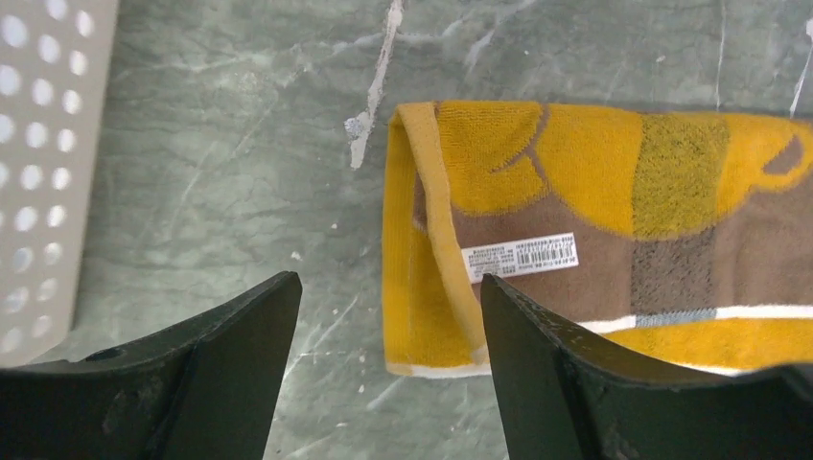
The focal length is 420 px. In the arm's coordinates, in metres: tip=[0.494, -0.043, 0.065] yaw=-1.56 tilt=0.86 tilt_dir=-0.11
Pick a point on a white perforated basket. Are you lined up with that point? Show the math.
White perforated basket: at (55, 31)
Where the gripper would land if lowered vertically: (378, 264)
Offset right in the picture ≈ -0.115 m
Offset up in the picture ≈ 0.085 m
Picture right, in the arm's axes = (cos(yaw), sin(yaw)) = (cos(-1.56), sin(-1.56)) = (0.011, -1.000)
Picture up, in the arm's axes = (-sin(yaw), cos(yaw)) = (1.000, 0.011)
Move = offset right × picture right + offset up × picture up = -0.115 × (0.011, -1.000) + 0.085 × (1.000, 0.011) = (0.084, 0.116) m
Target = tip + move = (0.494, -0.043) + (0.084, 0.116) = (0.578, 0.073) m
Distance to move = √(0.084² + 0.116²) = 0.143 m
Lined up (within 0.02 m)? 0.143 ≥ 0.02, so no
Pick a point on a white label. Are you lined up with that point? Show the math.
White label: at (509, 259)
Where the gripper would land if lowered vertically: (378, 264)
Offset right in the picture ≈ 0.062 m
Offset up in the picture ≈ 0.003 m
Picture right, in the arm's axes = (cos(yaw), sin(yaw)) = (cos(-1.56), sin(-1.56)) = (0.011, -1.000)
Picture up, in the arm's axes = (-sin(yaw), cos(yaw)) = (1.000, 0.011)
Move = offset right × picture right + offset up × picture up = 0.062 × (0.011, -1.000) + 0.003 × (1.000, 0.011) = (0.004, -0.062) m
Target = tip + move = (0.494, -0.043) + (0.004, -0.062) = (0.498, -0.105) m
Distance to move = √(0.004² + (-0.062)²) = 0.062 m
Lined up (within 0.02 m)? 0.062 ≥ 0.02, so no
